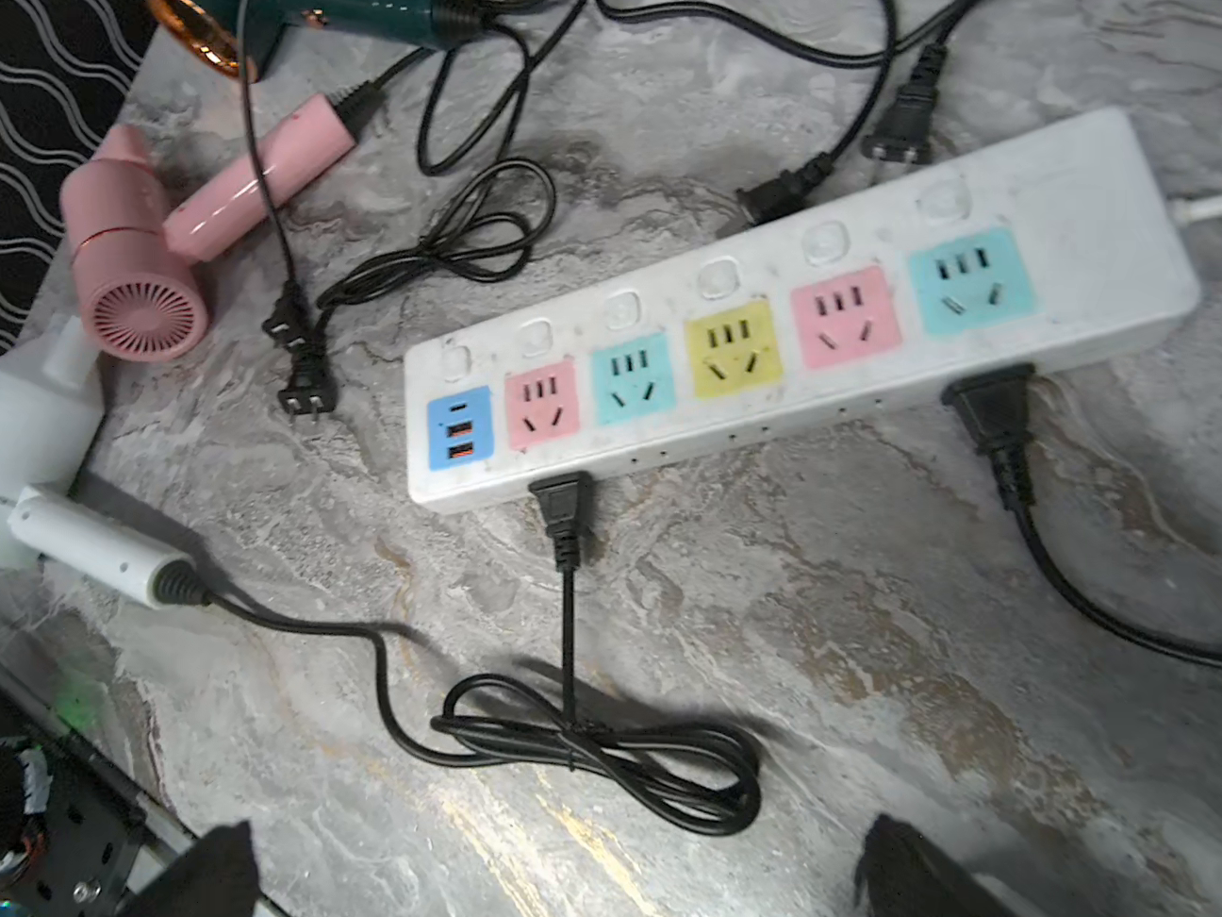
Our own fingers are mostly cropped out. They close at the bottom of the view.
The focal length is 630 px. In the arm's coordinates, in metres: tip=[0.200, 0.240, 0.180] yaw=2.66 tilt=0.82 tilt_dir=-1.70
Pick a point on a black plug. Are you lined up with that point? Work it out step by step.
Black plug: at (985, 398)
Going straight down, the gripper lands at: (721, 770)
Offset right in the image ~ 0.105 m
Offset up in the image ~ 0.123 m
Image right, in the arm's axes = (cos(yaw), sin(yaw)) = (cos(2.66), sin(2.66)) = (-0.886, 0.463)
Image up, in the arm's axes = (-sin(yaw), cos(yaw)) = (-0.463, -0.886)
Move = offset right * image right + offset up * image up = 0.105 * (-0.886, 0.463) + 0.123 * (-0.463, -0.886) = (-0.150, -0.060) m
Goal = tip + move = (0.200, 0.240) + (-0.150, -0.060) = (0.050, 0.180) m
Distance to move = sqrt((-0.150)**2 + (-0.060)**2) = 0.162 m
Lined up (within 0.02 m)? 0.162 >= 0.02, so no
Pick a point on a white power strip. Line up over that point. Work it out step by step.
White power strip: at (1011, 257)
Going straight down, the gripper lands at: (721, 770)
Offset right in the image ~ 0.118 m
Offset up in the image ~ 0.168 m
Image right, in the arm's axes = (cos(yaw), sin(yaw)) = (cos(2.66), sin(2.66)) = (-0.886, 0.463)
Image up, in the arm's axes = (-sin(yaw), cos(yaw)) = (-0.463, -0.886)
Move = offset right * image right + offset up * image up = 0.118 * (-0.886, 0.463) + 0.168 * (-0.463, -0.886) = (-0.182, -0.094) m
Goal = tip + move = (0.200, 0.240) + (-0.182, -0.094) = (0.018, 0.146) m
Distance to move = sqrt((-0.182)**2 + (-0.094)**2) = 0.205 m
Lined up before moving (within 0.02 m)? 0.205 >= 0.02, so no
